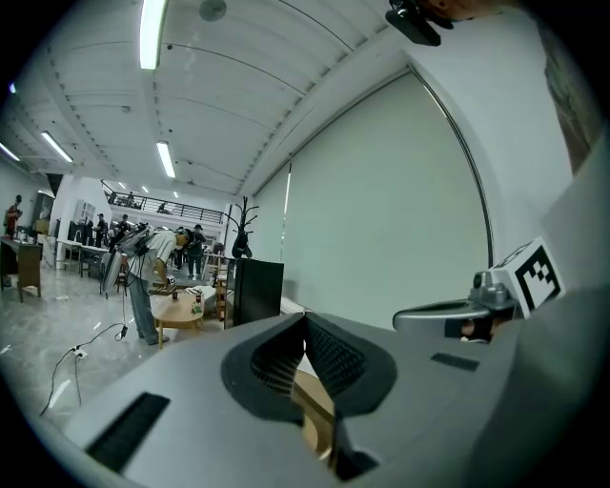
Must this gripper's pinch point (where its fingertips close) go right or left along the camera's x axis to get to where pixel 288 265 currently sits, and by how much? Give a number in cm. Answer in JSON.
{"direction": "left", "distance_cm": 19.8}

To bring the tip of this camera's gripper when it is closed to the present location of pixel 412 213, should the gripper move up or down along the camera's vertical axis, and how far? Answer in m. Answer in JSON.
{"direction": "up", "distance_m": 0.212}

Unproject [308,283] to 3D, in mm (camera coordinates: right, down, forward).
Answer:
(19, 350, 1230)

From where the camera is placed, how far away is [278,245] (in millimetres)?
1739

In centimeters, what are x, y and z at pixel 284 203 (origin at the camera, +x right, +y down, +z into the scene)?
(-27.3, -50.5, 176.6)

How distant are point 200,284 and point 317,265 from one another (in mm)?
2876

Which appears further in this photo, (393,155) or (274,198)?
(274,198)

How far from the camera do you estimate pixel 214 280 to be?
243.6cm

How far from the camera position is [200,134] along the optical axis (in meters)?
1.513

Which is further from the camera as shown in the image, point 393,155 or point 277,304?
point 277,304

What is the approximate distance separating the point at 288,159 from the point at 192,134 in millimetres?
1520

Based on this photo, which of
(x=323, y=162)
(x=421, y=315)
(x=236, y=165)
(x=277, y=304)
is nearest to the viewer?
(x=421, y=315)

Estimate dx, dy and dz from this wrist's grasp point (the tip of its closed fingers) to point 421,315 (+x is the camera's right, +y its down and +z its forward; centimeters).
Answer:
(11.2, 2.2, 0.7)

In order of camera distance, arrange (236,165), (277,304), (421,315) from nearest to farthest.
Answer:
1. (421,315)
2. (277,304)
3. (236,165)

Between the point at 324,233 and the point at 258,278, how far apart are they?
0.617 metres

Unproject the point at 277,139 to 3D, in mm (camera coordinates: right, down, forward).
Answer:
(-371, -1362, 1630)

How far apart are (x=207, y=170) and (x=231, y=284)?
259.4cm

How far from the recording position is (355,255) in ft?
2.972

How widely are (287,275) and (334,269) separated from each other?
0.646 metres

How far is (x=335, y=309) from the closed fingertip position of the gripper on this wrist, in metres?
0.973

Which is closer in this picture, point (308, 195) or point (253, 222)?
point (308, 195)

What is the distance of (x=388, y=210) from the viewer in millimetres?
753

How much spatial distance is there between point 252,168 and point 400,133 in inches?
95.37

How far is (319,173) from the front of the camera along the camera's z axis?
1287 millimetres

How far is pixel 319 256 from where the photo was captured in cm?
116.1

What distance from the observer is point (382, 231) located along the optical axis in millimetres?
772

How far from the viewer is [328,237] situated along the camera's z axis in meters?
1.113
